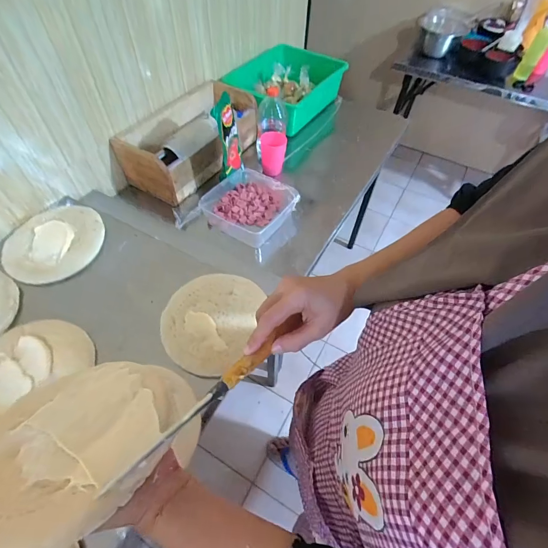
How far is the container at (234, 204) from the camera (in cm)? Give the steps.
Endpoints: (216, 185), (281, 225)
Physical span ≈ 20.5 cm
Apparent span = sqrt((281 - 216)^2 + (225 - 185)^2) = 76 px
Focal length ≈ 330 px
Distance from the camera = focal length * physical span / apparent span = 330 * 20.5 / 76 = 89.0 cm
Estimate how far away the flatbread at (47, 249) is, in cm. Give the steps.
Endpoints: (4, 271), (103, 221)
Physical span ≈ 23.9 cm
Apparent span = sqrt((103 - 4)^2 + (271 - 221)^2) = 111 px
Distance from the camera = focal length * physical span / apparent span = 330 * 23.9 / 111 = 71.1 cm
